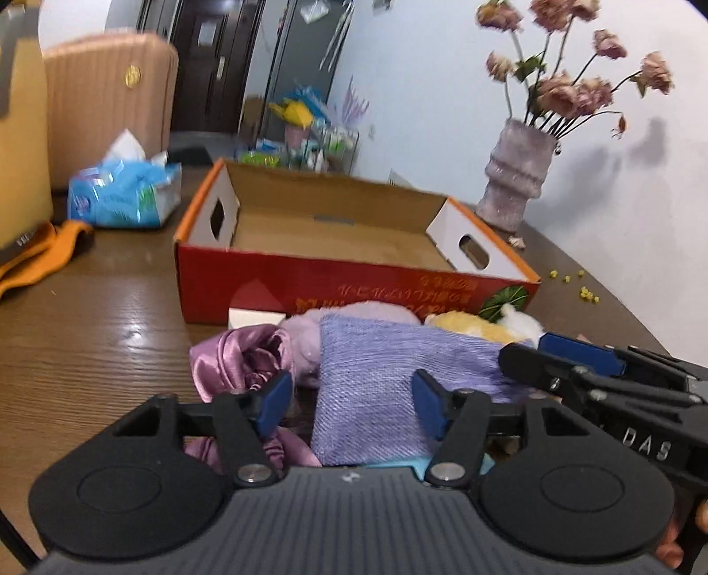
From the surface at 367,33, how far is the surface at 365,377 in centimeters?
About 259.5 centimeters.
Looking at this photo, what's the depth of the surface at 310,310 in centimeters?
About 24.2 centimeters.
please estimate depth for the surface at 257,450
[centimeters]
About 6.7 centimeters.
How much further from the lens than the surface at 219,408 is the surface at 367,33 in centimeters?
About 178.3 centimeters.
